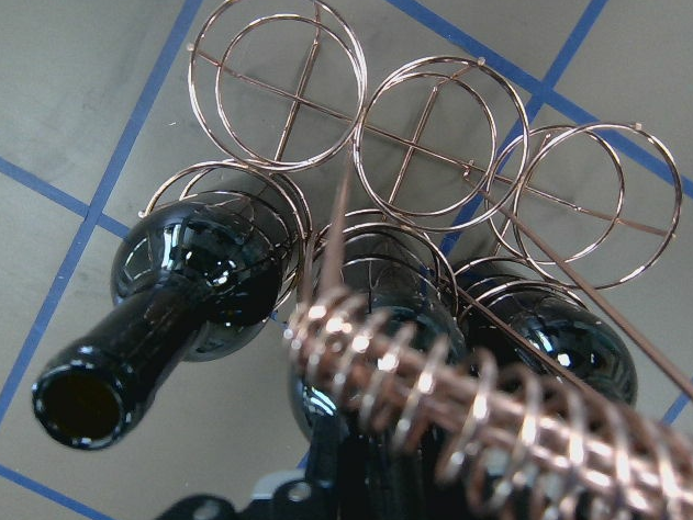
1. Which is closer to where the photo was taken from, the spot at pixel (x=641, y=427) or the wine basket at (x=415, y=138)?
spot at pixel (x=641, y=427)
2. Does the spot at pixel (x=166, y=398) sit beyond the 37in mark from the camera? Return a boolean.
False
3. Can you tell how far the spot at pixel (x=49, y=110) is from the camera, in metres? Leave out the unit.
0.360
